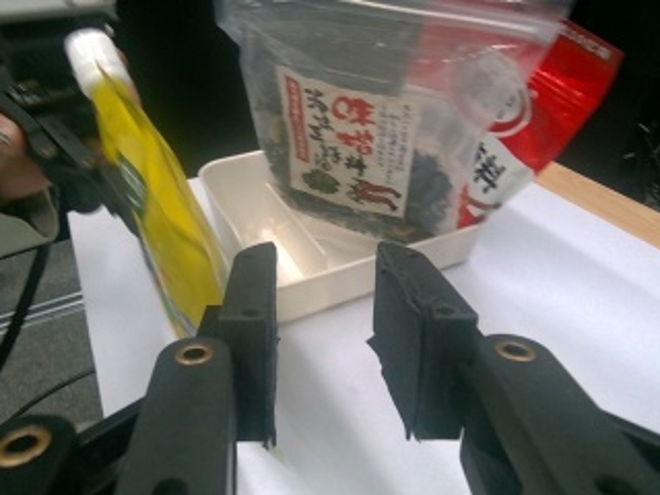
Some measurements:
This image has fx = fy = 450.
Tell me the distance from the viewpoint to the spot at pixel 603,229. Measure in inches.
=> The camera is 18.9 in from the spot at pixel 603,229.
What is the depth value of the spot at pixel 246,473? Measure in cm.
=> Maybe 27.8 cm.
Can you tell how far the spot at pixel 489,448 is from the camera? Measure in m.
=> I'd estimate 0.067 m.
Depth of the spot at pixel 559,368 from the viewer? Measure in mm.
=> That's 68 mm.
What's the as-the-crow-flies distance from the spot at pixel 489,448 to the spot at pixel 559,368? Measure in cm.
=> 1.6 cm or so.
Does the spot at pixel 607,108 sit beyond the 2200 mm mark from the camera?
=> no
